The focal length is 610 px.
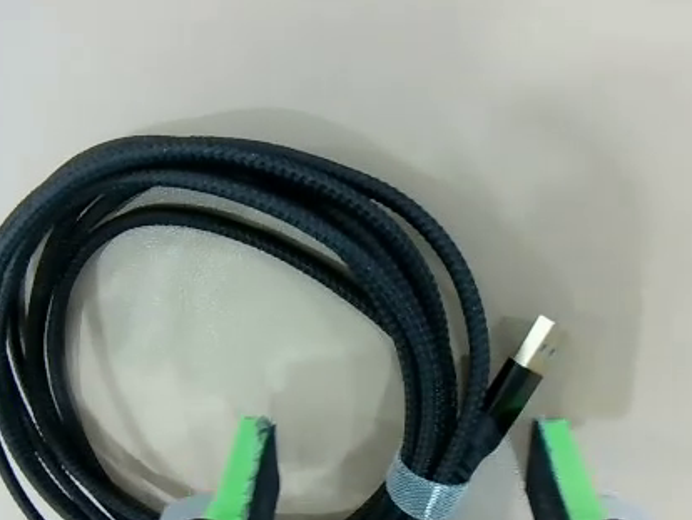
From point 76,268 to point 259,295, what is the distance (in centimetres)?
5.1

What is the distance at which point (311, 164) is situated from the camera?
12.1 cm

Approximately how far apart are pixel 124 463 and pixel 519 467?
115 mm

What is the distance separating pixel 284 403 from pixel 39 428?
7.2cm

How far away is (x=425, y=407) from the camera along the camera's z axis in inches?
5.13

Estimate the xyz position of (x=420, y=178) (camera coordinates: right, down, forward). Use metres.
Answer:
(0.017, -0.019, 0.135)

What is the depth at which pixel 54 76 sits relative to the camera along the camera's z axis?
0.144 m

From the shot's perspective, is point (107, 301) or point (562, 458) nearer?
point (562, 458)

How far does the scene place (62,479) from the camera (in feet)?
0.502

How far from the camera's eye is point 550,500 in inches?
4.47

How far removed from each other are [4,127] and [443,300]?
0.423 ft

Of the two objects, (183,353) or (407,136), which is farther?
(183,353)

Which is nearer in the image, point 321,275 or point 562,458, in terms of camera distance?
point 562,458

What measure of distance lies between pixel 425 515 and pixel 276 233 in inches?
2.95

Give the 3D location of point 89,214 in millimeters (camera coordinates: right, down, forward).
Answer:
(-64, -12, 142)

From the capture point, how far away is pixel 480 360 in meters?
0.128

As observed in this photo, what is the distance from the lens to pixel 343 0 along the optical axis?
0.421 feet

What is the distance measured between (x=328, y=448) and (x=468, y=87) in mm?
97

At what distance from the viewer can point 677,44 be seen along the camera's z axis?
0.118 m

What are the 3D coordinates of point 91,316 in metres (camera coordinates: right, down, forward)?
(-0.071, 0.015, 0.158)

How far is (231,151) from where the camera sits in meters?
0.118
